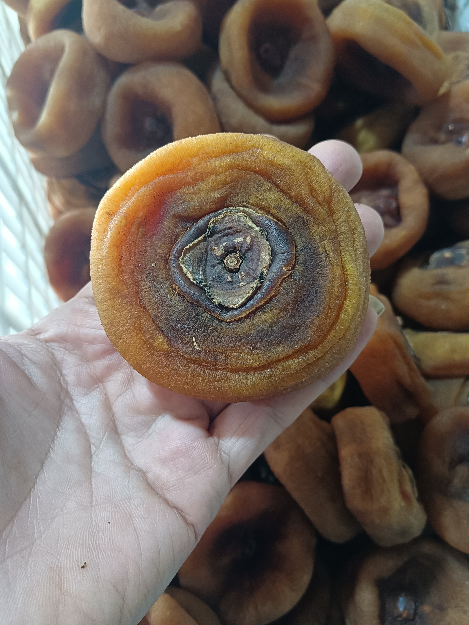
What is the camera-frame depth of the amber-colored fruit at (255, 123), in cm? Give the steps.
Opposite edges: (210, 89), (308, 142)
True size across the view ≈ 7.4 cm
Size in pixels = √((308 − 210)² + (142 − 89)²) = 111 px
Focal length ≈ 490 px
Depth = focal length × true size ÷ size in pixels = 490 × 7.4 ÷ 111 = 32.7 cm
